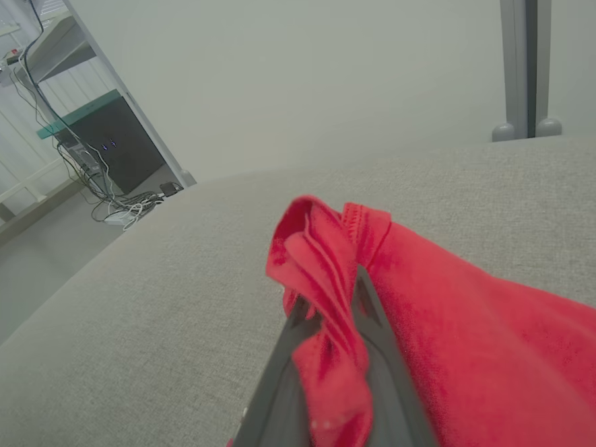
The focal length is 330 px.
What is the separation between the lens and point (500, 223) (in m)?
0.22

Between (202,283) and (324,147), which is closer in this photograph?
(202,283)

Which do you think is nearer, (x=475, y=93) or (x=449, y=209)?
(x=449, y=209)

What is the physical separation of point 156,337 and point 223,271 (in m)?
0.08

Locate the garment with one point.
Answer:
(330, 272)

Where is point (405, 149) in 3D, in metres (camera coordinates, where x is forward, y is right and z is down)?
(0.707, 0.229, -0.159)

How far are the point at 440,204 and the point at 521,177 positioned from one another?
0.07 meters

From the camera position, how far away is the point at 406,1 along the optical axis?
546 millimetres

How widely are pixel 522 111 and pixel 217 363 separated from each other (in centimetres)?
62.8

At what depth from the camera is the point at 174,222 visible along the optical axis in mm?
488

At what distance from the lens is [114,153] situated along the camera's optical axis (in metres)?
1.89

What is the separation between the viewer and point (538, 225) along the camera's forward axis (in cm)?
20.1

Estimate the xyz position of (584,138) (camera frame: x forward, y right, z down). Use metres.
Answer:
(0.276, 0.256, -0.077)

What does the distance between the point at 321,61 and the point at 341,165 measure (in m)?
0.36

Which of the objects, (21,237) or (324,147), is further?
(21,237)

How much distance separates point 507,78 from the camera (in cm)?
53.8

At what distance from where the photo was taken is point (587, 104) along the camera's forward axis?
49.4 centimetres

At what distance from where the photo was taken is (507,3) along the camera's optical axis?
1.576 ft
